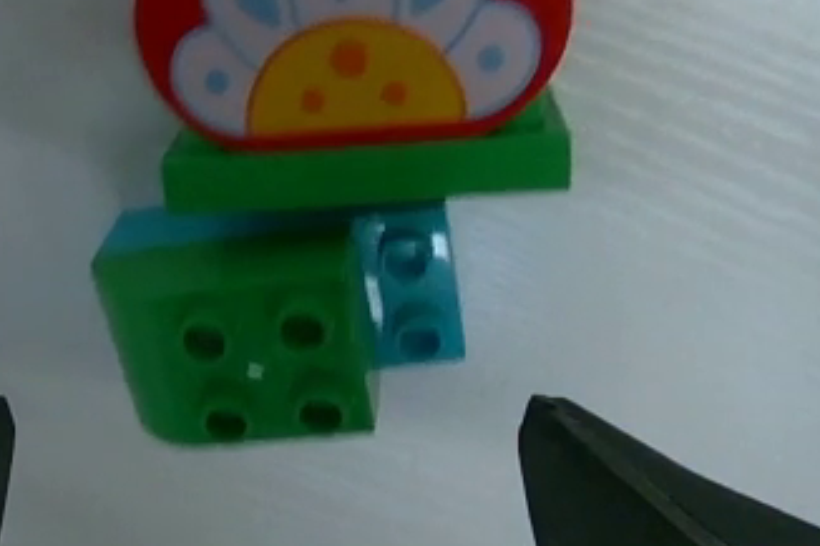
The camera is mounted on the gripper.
### Which direction, left or right, must x grow across the image so that the green block near (x=245, y=343) gets a larger x than the small teal block near (x=406, y=242)?
left

### Does moving the small teal block near (x=406, y=242) rightward, as the camera sees it, eat into the gap between it and the green block near (x=245, y=343)?
no

